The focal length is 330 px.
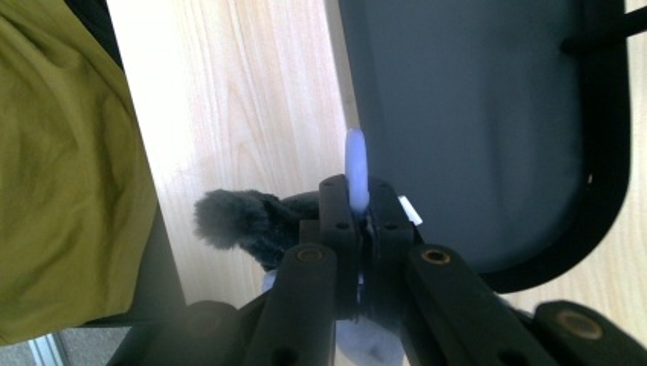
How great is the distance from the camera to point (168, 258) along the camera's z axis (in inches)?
12.79

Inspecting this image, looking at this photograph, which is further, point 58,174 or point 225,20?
point 58,174

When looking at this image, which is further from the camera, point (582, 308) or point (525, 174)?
point (525, 174)

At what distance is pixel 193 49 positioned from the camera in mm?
225

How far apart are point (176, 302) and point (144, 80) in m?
0.231

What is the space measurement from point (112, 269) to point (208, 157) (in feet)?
0.569

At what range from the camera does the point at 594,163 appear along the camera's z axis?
0.717ft

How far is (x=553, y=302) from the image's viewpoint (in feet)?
0.196

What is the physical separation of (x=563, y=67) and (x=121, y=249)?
38.5 cm

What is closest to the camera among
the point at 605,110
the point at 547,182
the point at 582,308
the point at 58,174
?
the point at 582,308

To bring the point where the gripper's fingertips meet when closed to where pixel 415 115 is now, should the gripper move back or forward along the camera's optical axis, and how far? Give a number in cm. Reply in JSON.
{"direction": "forward", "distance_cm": 11.3}

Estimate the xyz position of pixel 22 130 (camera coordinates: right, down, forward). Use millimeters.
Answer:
(-239, -41, 261)

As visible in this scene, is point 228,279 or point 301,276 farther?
point 228,279

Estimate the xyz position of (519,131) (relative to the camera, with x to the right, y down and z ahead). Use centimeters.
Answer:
(13.3, -3.4, 22.3)

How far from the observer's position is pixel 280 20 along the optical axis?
0.721ft

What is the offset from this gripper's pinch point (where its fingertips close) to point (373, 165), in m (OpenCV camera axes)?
(0.026, -0.019, 0.121)

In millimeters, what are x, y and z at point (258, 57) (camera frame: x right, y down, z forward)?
(-44, -85, 225)

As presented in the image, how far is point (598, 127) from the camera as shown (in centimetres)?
21.0

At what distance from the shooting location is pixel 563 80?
0.707ft

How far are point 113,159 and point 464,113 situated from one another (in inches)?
11.25

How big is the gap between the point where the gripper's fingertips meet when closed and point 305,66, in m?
0.142

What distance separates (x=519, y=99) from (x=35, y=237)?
0.398m

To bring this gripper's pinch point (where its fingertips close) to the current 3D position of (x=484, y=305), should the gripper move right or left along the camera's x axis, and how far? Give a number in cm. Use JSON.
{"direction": "right", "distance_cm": 1.9}

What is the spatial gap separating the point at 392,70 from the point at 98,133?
242 mm

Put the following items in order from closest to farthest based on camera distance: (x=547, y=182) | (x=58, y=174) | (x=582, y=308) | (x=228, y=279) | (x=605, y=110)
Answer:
(x=582, y=308), (x=605, y=110), (x=547, y=182), (x=228, y=279), (x=58, y=174)

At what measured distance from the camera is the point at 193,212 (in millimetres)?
247

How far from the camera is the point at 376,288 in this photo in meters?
0.081
